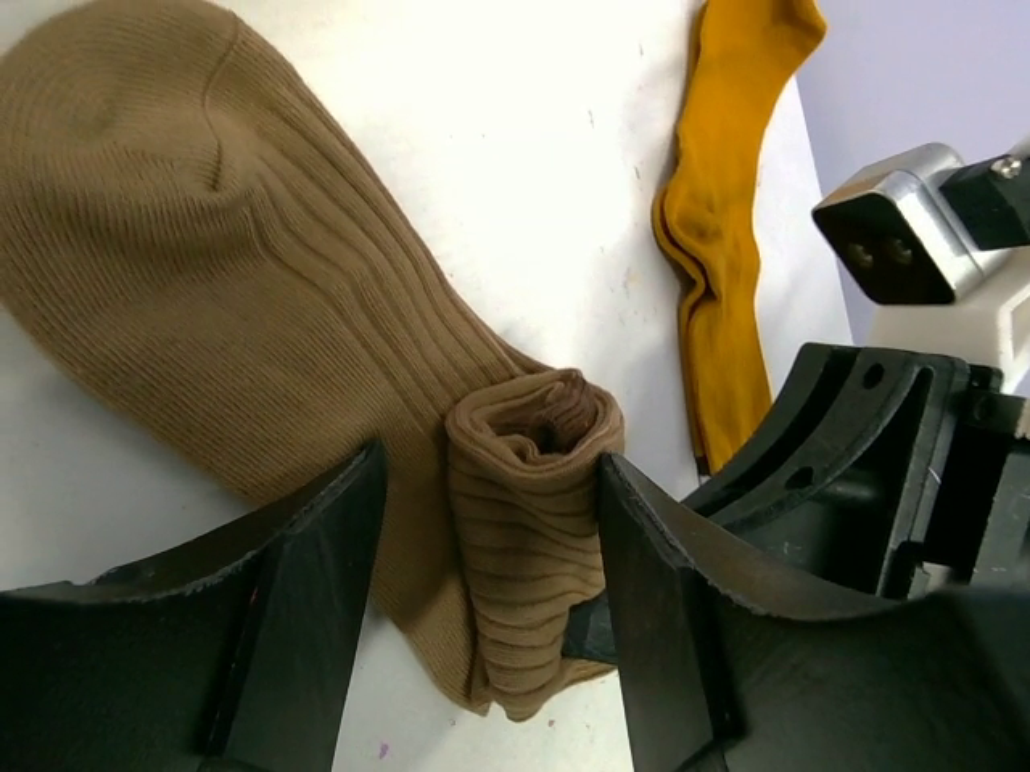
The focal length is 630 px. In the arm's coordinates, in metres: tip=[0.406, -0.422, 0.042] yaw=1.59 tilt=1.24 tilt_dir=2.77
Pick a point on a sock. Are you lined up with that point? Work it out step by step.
Sock: at (210, 256)
Spot straight below the gripper: (487, 464)
Offset right in the image: about -0.061 m
Offset up in the image: about 0.037 m
Image right, in the arm's axes = (cos(yaw), sin(yaw)) = (cos(1.59), sin(1.59)) = (-0.019, 1.000)
Image up, in the arm's axes = (-sin(yaw), cos(yaw)) = (-1.000, -0.019)
Move = offset right * image right + offset up * image up = -0.061 * (-0.019, 1.000) + 0.037 * (-1.000, -0.019) = (-0.036, -0.062) m
Goal = tip + move = (0.406, -0.422) + (-0.036, -0.062) = (0.370, -0.484) m
Length of the move = sqrt((-0.036)^2 + (-0.062)^2) = 0.072 m
Lined up (within 0.02 m)? 0.072 >= 0.02, so no
